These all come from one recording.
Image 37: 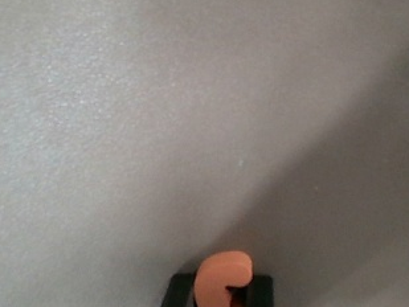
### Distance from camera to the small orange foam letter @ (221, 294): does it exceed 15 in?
no

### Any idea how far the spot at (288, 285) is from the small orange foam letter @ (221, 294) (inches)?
Estimated: 0.8 in.

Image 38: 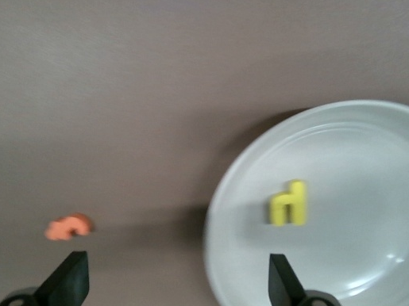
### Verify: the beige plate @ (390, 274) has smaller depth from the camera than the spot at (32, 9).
no

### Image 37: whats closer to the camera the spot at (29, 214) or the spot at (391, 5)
The spot at (391, 5) is the nearer one.

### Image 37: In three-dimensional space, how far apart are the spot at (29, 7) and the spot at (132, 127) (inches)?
They're about 1.7 in apart.

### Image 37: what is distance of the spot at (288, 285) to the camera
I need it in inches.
The spot at (288, 285) sits about 6.2 in away.

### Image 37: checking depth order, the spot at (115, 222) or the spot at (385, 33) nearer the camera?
The spot at (385, 33) is closer to the camera.

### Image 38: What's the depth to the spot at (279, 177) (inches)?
The depth is 8.9 in.

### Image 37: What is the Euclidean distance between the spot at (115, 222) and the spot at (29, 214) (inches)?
I'd say 1.0 in.

